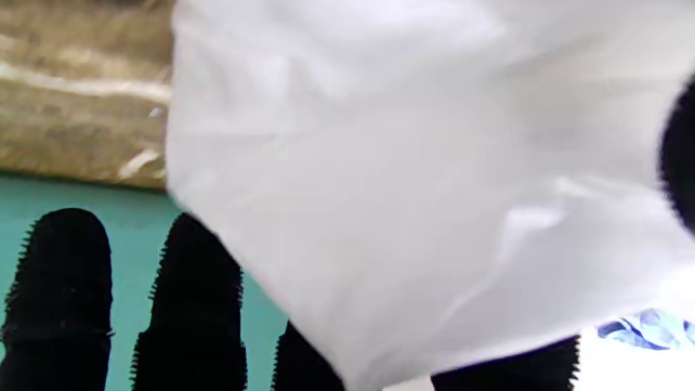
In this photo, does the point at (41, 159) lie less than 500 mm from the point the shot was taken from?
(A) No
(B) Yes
B
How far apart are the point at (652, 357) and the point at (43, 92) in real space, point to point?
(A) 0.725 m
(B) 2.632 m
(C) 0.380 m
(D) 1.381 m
D
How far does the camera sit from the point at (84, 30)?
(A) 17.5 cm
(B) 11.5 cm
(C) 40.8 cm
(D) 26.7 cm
B
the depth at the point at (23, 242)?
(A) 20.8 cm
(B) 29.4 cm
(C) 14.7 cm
A
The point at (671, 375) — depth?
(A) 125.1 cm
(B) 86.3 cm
A
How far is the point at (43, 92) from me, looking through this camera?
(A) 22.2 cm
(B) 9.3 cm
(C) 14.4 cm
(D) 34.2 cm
C
